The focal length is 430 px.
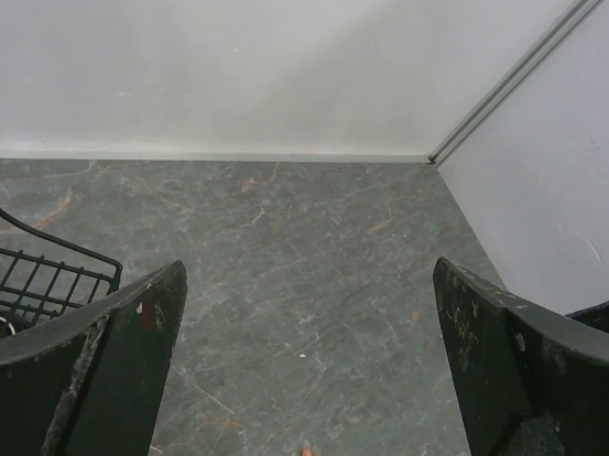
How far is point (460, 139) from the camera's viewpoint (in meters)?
0.987

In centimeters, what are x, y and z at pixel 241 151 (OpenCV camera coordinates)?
(-11.2, -13.7, 77.1)

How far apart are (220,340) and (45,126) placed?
38.0cm

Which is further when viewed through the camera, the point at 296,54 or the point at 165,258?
the point at 296,54

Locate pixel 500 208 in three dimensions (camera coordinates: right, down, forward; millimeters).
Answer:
(428, -42, 929)

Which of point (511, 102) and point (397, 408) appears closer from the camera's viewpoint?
point (397, 408)

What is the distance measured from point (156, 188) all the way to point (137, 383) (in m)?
0.585

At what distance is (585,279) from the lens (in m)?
0.794

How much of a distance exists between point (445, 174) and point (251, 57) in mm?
586

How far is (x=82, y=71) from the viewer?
21.44 inches

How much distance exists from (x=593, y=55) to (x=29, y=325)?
934 mm

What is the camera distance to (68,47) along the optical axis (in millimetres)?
514

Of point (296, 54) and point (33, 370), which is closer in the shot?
point (33, 370)

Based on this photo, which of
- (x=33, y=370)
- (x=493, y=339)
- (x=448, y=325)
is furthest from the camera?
(x=448, y=325)

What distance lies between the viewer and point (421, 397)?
651 mm

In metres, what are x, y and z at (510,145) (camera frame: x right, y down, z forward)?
(0.437, -0.174, 0.897)

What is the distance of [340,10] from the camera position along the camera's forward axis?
1.973 ft

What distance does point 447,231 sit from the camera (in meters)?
0.896

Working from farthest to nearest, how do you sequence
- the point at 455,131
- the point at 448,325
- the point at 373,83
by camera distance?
the point at 455,131
the point at 373,83
the point at 448,325

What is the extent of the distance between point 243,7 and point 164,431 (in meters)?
0.520

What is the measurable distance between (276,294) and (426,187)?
0.477 meters

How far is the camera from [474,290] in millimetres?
116

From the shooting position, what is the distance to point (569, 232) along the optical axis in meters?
0.812
